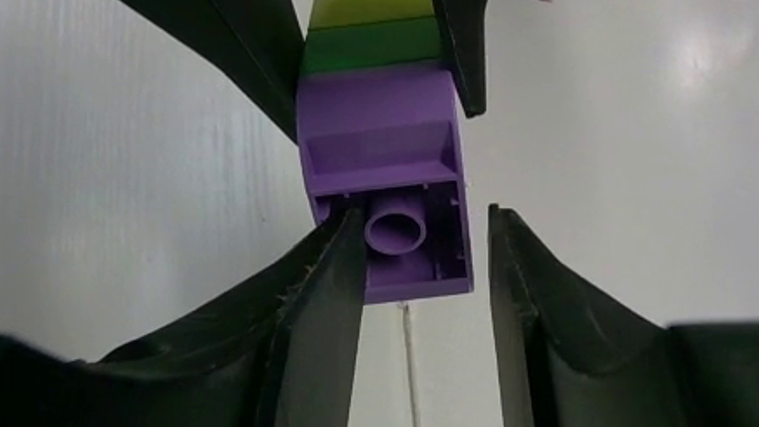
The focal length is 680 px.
**Question:** If the photo were read like a map with north at the top, which of the purple lego at <376, 129> or the lime brick at <403, 0> would be further south?
**Answer:** the purple lego

**Question:** If the image were displayed upside down on a monitor, which of the purple lego at <376, 129> or the lime brick at <403, 0> would a viewer see further down the screen?
**Answer:** the lime brick

